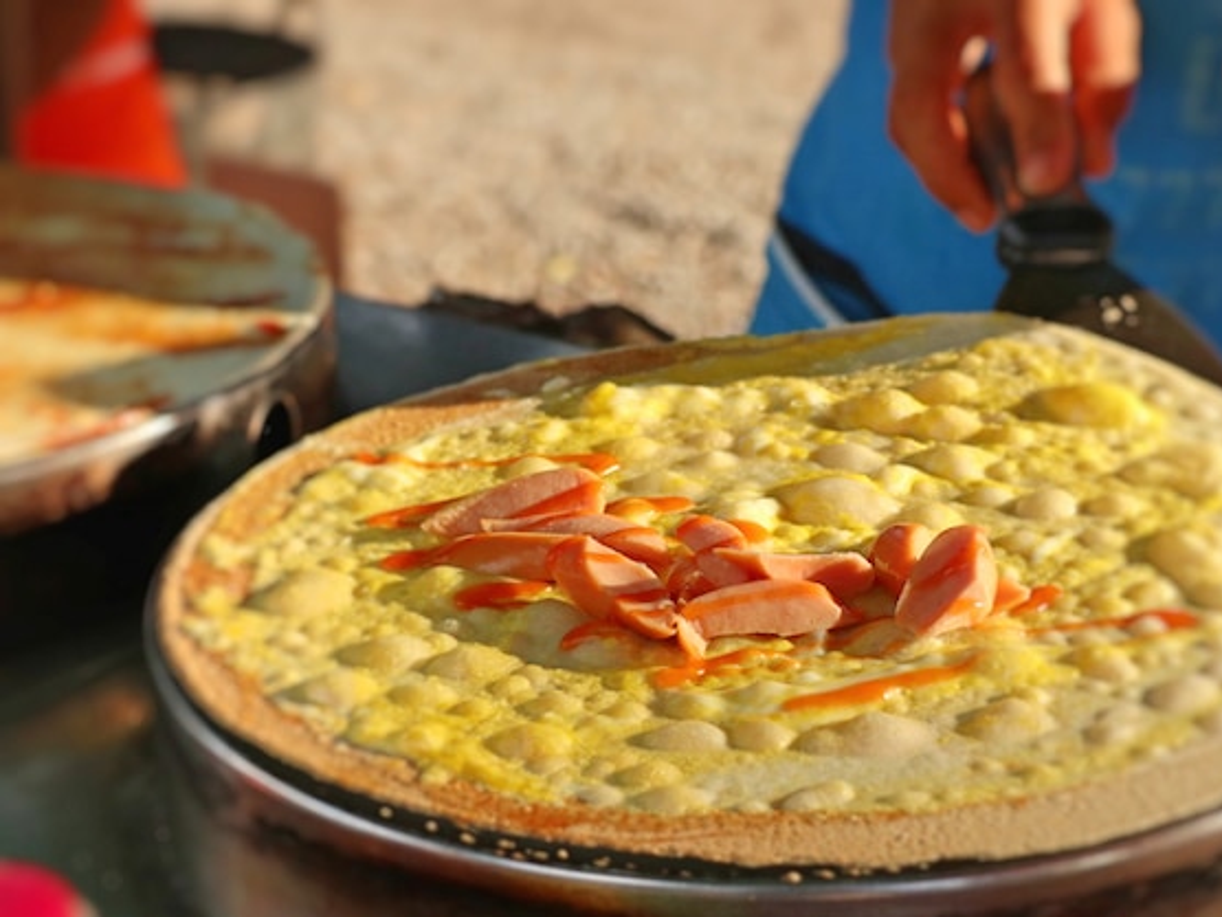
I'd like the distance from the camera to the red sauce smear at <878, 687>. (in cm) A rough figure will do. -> 93
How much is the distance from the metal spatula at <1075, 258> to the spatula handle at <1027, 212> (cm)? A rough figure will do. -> 3
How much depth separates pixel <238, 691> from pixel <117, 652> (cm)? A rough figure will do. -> 19
